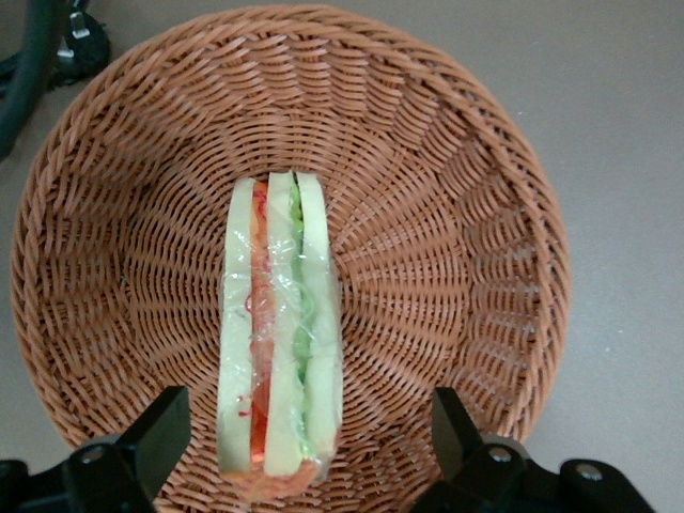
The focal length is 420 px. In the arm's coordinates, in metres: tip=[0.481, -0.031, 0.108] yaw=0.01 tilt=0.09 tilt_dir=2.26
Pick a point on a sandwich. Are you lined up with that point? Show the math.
Sandwich: pixel (280, 330)
Going straight down, the gripper lands at: (314, 394)
Gap right in the image ≈ -0.015 m
Gap up in the image ≈ 0.023 m
Image right, in the arm's axes = (cos(yaw), sin(yaw)) = (cos(0.01), sin(0.01)) = (1.000, 0.010)
Image up, in the arm's axes = (-sin(yaw), cos(yaw)) = (-0.010, 1.000)
Move = gap right × image right + gap up × image up = -0.015 × (1.000, 0.010) + 0.023 × (-0.010, 1.000) = (-0.015, 0.023) m
Goal = tip + move = (0.481, -0.031) + (-0.015, 0.023) = (0.466, -0.008) m
Length of the move = √((-0.015)² + 0.023²) = 0.027 m
Lined up (within 0.02 m)? 0.027 ≥ 0.02, so no
